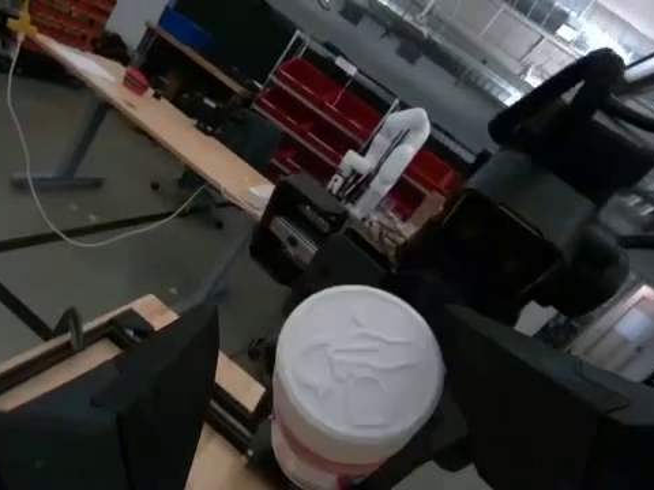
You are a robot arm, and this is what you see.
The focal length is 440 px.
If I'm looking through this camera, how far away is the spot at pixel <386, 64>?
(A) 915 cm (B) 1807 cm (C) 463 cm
(C)
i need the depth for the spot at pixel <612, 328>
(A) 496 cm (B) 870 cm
(A)
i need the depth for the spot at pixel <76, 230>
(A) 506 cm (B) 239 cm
(B)
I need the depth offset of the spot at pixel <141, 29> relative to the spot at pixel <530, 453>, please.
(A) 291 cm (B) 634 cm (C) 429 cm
(C)
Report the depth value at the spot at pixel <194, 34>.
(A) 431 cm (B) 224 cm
(A)
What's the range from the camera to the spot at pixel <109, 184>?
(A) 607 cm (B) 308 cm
(B)
